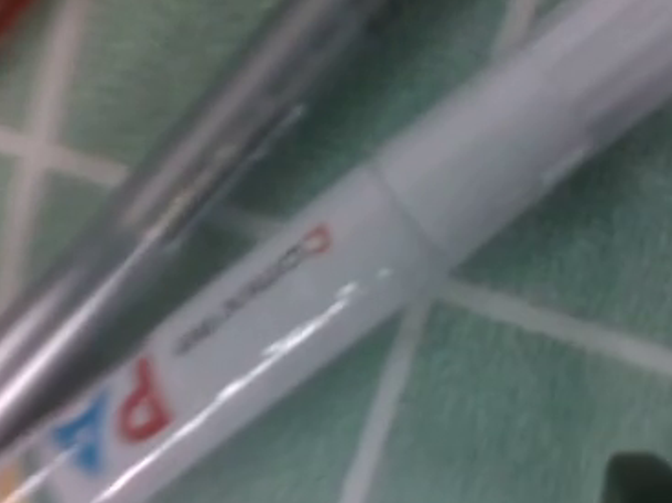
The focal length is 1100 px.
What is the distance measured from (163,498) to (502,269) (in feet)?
0.189

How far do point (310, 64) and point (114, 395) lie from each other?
4.8cm

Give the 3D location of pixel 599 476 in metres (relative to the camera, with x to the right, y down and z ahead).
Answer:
(0.035, 0.030, 0.145)

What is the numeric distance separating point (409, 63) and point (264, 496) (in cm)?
6.2

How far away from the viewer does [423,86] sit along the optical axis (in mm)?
139

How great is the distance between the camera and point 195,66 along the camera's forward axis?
145 mm

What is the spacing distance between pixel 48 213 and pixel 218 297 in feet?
0.096

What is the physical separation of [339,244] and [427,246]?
0.41 inches

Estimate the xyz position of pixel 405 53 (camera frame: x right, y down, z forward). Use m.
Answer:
(0.009, -0.024, 0.139)

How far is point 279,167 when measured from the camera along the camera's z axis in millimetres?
143

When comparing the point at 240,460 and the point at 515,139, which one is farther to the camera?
the point at 240,460

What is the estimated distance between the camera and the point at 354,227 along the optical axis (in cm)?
13.1

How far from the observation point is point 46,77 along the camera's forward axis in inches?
5.83

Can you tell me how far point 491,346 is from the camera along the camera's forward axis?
144mm

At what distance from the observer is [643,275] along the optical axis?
0.459 ft

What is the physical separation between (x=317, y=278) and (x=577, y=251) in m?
0.034

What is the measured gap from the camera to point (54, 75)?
0.148 m

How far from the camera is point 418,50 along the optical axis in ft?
0.453

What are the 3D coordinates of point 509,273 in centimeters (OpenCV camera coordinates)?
(2.2, 0.3, 14.2)

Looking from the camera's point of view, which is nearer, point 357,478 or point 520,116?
point 520,116
